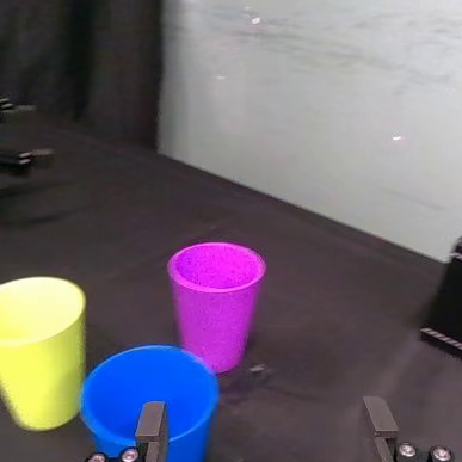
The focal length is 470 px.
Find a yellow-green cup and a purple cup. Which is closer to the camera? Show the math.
Yellow-green cup: pixel (23, 326), depth ≈ 29.8 cm
Purple cup: pixel (217, 277), depth ≈ 36.2 cm
Compare the depths: 29.8 < 36.2
Closer to the camera: yellow-green cup
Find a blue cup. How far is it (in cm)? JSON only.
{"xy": [142, 374], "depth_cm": 25.7}
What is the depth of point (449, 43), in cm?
65.0
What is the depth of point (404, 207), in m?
0.791
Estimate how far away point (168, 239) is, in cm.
52.1
